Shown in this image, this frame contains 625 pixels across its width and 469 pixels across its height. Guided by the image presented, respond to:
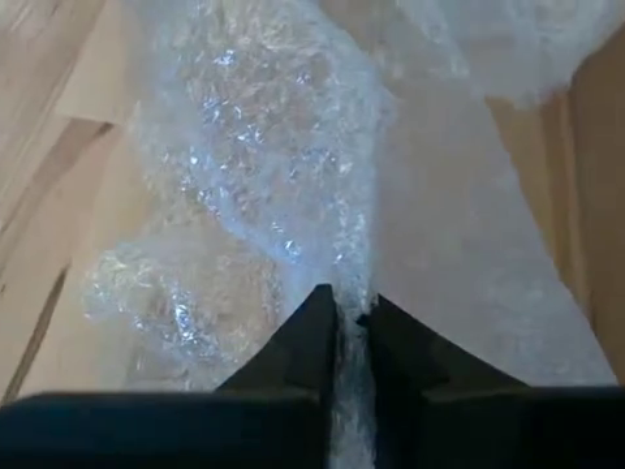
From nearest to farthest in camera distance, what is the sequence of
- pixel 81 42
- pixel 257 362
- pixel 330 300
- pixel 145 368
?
pixel 257 362 < pixel 330 300 < pixel 145 368 < pixel 81 42

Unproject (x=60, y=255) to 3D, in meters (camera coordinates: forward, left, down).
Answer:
(0.217, 0.132, 0.011)

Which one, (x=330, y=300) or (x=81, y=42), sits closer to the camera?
(x=330, y=300)

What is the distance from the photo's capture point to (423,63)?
28.2cm

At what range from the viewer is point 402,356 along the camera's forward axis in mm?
68

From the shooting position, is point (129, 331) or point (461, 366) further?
point (129, 331)

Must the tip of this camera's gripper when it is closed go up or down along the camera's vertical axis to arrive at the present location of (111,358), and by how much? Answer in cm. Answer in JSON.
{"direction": "down", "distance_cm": 4.0}

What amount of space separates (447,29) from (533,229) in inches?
5.66

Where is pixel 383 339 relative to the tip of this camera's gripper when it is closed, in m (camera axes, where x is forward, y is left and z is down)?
(-0.034, -0.005, 0.000)

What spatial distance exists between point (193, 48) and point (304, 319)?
0.749 ft

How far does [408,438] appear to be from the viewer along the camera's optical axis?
0.206ft

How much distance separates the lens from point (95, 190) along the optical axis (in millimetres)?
233

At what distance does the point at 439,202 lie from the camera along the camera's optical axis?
0.24 m

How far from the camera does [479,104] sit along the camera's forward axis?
0.28 metres

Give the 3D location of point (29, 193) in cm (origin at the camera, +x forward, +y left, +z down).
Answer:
(22.9, 15.7, -2.3)

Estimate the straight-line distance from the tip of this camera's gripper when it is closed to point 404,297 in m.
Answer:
0.12

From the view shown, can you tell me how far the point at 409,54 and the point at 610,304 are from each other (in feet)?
0.63

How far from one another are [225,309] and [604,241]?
20.5 cm

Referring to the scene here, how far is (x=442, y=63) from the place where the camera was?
0.28 metres

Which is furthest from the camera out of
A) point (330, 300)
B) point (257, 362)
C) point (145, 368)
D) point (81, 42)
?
point (81, 42)

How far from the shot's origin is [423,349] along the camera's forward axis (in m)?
0.07

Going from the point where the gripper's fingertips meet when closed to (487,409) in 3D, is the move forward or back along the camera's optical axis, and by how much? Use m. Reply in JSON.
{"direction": "back", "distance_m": 0.066}

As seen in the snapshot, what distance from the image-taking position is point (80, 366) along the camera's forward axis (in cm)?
19.6

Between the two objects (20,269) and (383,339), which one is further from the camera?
(20,269)

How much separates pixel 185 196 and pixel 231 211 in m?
0.03

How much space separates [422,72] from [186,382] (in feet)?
0.77

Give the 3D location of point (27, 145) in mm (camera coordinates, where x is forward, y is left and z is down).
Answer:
(240, 166, -52)
